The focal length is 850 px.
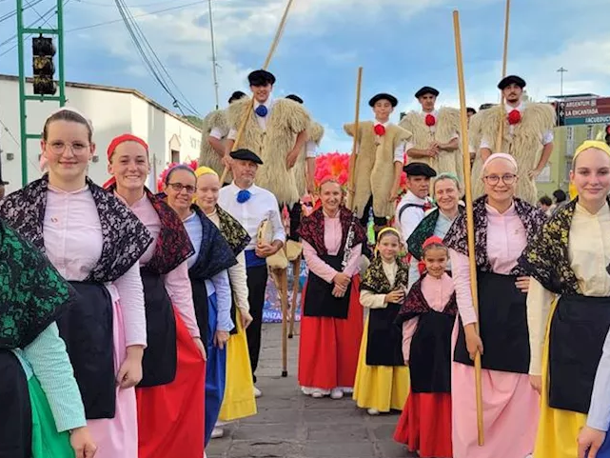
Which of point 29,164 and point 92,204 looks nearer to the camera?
point 92,204

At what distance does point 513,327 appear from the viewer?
15.0 feet

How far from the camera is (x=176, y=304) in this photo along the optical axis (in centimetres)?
452

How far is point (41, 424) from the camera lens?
109 inches

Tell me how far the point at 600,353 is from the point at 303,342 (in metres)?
4.39

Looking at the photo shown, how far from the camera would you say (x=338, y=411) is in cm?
714

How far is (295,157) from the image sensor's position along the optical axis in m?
9.07

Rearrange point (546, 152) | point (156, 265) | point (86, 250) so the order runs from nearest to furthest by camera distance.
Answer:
point (86, 250) → point (156, 265) → point (546, 152)

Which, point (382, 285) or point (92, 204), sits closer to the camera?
point (92, 204)

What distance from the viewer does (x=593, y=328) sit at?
3.63 meters

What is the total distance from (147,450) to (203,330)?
0.96 m

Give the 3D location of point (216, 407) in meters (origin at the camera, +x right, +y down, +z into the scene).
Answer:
(-0.56, 1.13, 5.36)

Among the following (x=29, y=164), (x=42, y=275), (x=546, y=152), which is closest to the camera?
(x=42, y=275)

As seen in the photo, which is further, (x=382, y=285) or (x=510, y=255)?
(x=382, y=285)

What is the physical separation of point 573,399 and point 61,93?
11.1 m

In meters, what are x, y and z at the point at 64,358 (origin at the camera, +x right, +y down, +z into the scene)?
(-0.79, 0.43, 2.82)

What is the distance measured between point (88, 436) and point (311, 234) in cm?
498

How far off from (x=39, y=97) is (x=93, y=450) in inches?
479

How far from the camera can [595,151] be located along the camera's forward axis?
12.3 feet

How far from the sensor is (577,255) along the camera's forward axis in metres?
3.68

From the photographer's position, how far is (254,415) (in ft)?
22.6

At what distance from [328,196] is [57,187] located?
13.7 feet

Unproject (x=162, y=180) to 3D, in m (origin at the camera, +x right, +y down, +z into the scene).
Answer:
(-1.04, -0.35, 6.32)
